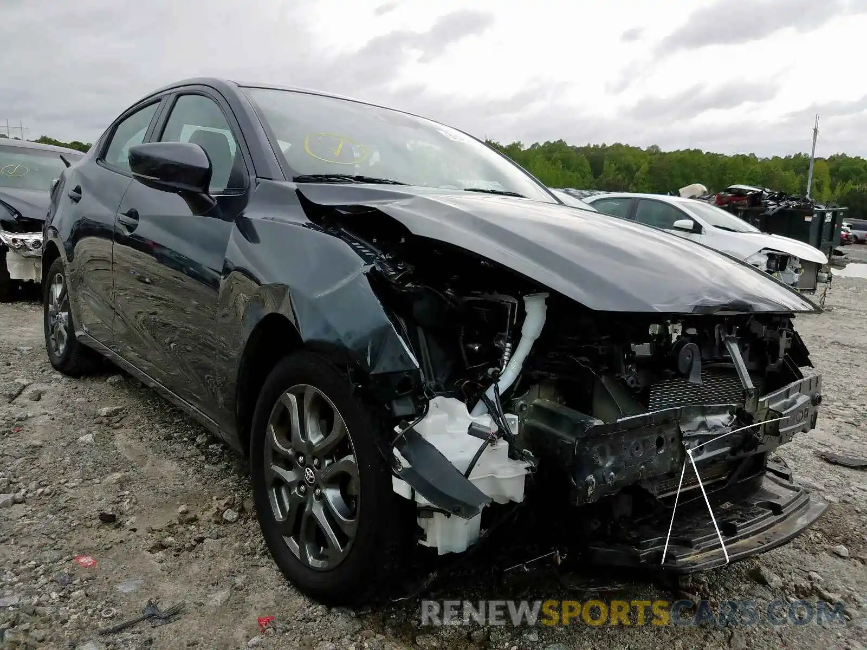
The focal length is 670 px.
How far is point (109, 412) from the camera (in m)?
3.66
